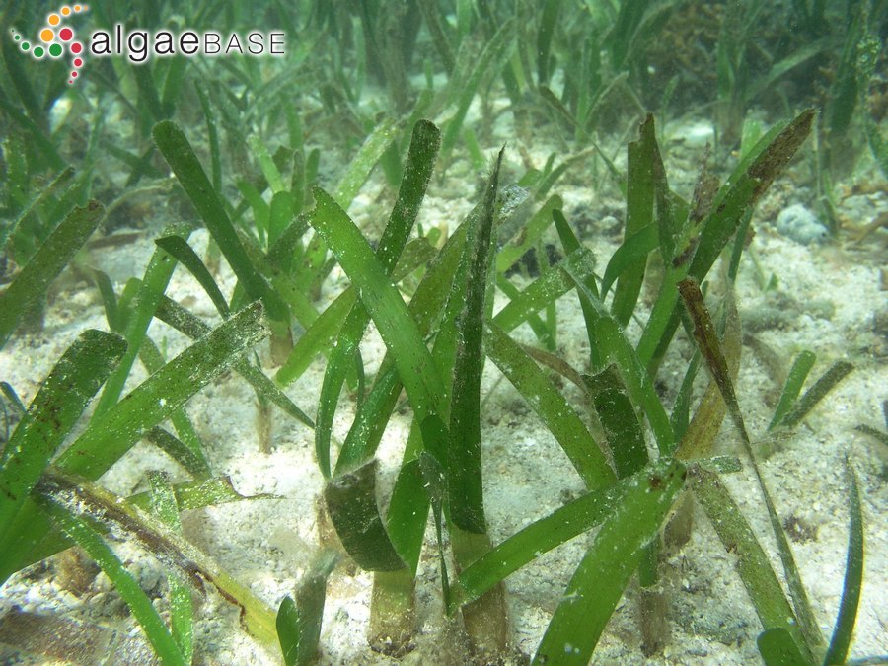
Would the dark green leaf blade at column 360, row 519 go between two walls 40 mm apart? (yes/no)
yes
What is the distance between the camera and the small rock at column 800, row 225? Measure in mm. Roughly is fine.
480
